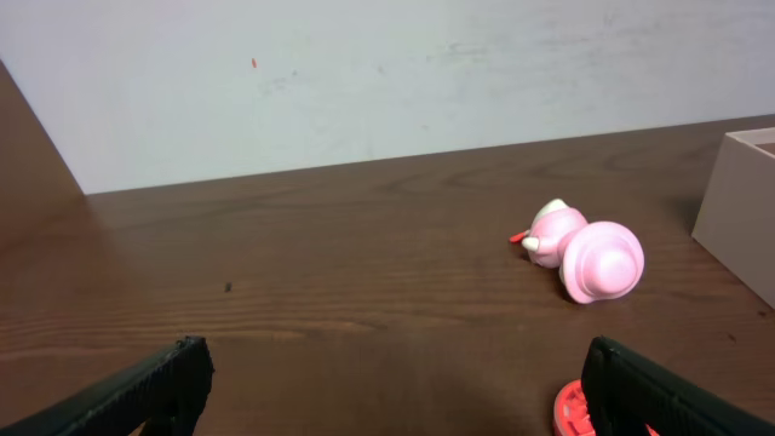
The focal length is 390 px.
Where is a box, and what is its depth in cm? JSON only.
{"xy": [733, 231], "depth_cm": 32.7}
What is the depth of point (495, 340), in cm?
30.0
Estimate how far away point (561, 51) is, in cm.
52.6
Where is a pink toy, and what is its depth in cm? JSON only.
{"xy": [596, 252], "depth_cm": 29.4}
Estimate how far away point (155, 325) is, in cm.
36.7
